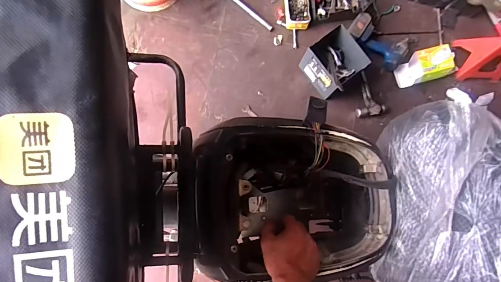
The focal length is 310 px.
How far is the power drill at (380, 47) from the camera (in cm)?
122.5
